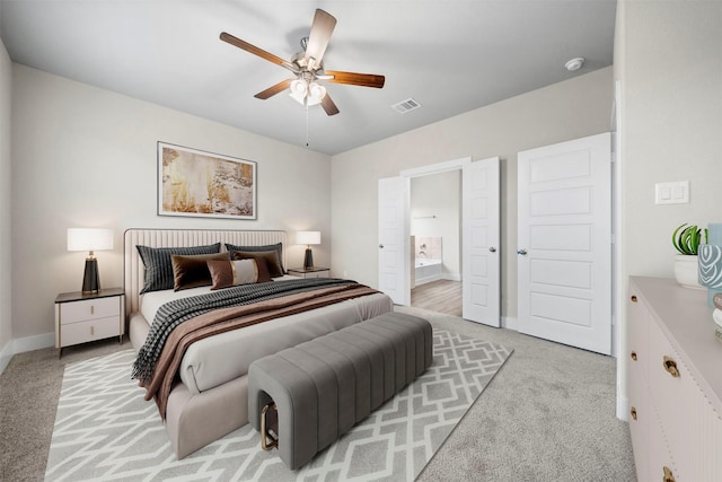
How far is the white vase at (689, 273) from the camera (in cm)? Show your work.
Endpoints: (687, 254), (687, 287)
Actual size ≈ 14.6 cm
Apparent size = 287 − 254 = 33 px
Focal length ≈ 280 px
Depth = focal length × actual size ÷ apparent size = 280 × 14.6 ÷ 33 = 123.9 cm
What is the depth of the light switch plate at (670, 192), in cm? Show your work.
Endpoints: (654, 193), (689, 192)
Actual size ≈ 18.3 cm
Apparent size = √((689 − 654)² + (193 − 192)²) = 35 px
Depth = focal length × actual size ÷ apparent size = 280 × 18.3 ÷ 35 = 146.4 cm
